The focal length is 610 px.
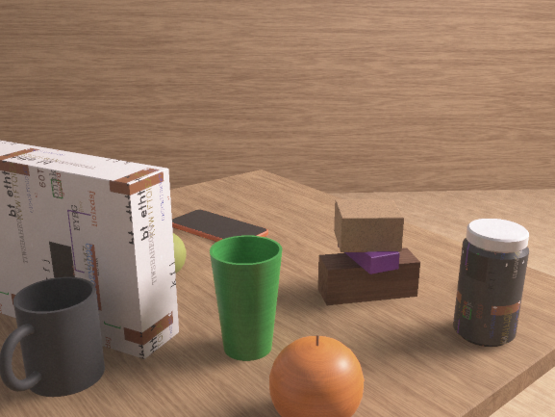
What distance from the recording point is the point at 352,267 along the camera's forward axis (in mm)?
723

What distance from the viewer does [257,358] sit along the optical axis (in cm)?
62.7

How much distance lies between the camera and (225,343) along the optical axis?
0.630 meters

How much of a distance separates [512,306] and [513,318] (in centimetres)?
1.6

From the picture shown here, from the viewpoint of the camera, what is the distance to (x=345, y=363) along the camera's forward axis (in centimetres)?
50.4

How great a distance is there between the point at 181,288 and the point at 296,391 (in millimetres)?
319

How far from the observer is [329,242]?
0.914 metres

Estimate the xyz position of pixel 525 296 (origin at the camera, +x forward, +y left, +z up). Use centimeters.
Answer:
(75.2, -31.2, -11.0)

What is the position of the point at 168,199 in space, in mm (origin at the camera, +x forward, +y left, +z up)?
(622, 109, 9)

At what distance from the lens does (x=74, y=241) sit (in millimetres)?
623

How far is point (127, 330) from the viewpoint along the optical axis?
2.060 ft

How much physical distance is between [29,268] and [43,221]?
0.067m

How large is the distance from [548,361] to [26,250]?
571 mm

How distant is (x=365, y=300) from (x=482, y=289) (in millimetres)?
161

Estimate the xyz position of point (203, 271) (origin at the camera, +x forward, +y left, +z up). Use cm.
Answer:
(82.3, 9.9, -8.4)

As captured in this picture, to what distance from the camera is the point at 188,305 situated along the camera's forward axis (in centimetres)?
73.4

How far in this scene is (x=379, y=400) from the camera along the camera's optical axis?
0.564 meters
